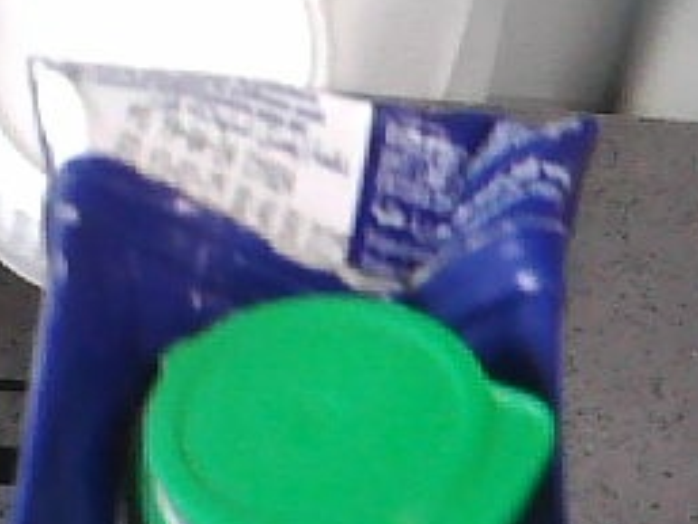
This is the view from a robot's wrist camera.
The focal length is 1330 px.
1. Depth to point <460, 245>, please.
around 5.2 inches
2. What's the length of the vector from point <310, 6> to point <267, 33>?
around 0.4 inches
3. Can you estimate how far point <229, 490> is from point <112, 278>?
around 1.0 inches
